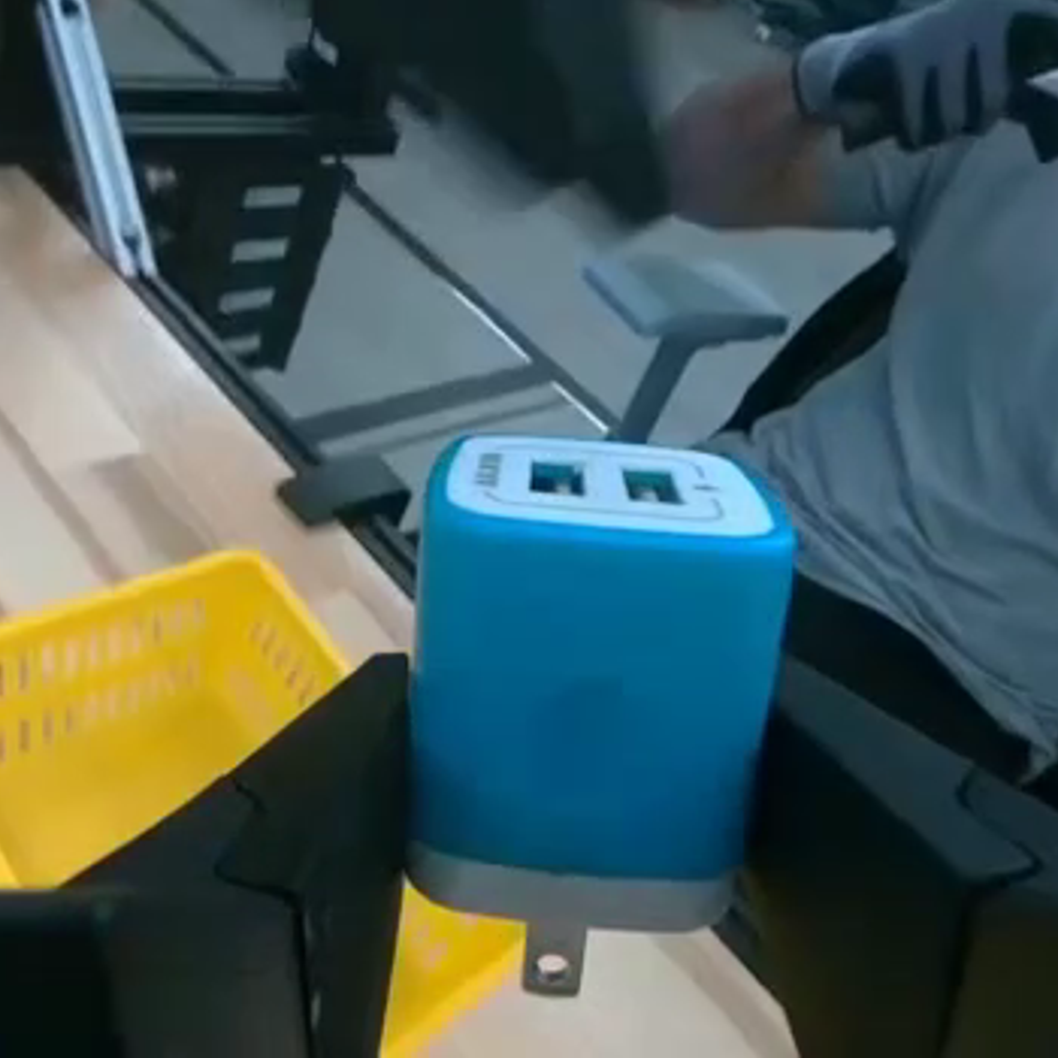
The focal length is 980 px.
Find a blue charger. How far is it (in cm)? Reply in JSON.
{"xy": [609, 548], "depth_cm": 8.1}
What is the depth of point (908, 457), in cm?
68.1
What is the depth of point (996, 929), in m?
0.056
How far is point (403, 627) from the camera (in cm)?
40.3
